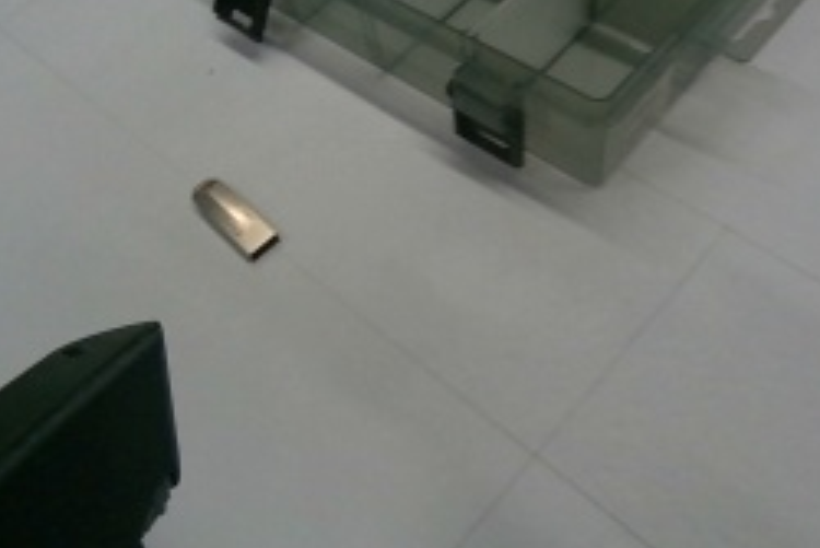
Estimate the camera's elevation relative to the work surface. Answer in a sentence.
The camera is at 19.0 cm.
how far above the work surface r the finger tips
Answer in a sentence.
I'd estimate 8.7 cm.
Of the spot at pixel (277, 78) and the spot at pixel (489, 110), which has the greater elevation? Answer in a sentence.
It's the spot at pixel (489, 110).
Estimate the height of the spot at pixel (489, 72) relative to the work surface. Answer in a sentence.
Its height is 3.6 cm.
